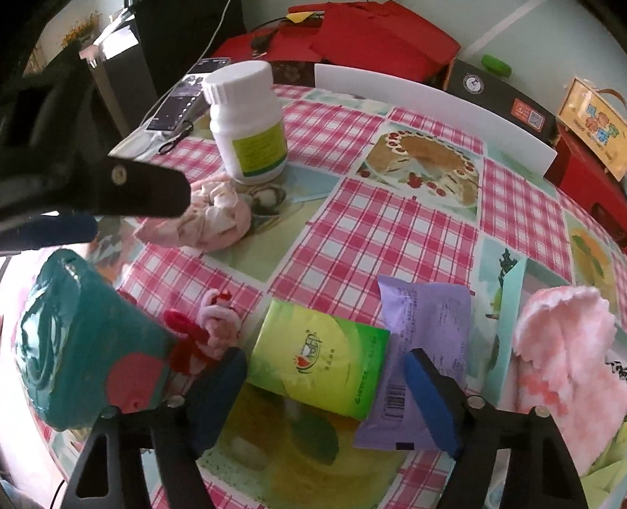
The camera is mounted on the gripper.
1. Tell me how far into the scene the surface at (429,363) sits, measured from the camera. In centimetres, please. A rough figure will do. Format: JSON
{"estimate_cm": 9}
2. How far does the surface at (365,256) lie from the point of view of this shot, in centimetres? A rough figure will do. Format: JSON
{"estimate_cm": 17}
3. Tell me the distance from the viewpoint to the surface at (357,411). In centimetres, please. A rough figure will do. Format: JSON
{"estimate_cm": 10}
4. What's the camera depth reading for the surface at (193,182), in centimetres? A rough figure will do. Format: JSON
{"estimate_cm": 22}
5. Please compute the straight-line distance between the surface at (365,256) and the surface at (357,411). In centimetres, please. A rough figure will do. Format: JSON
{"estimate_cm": 10}
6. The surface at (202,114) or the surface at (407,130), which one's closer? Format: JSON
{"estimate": "surface at (407,130)"}
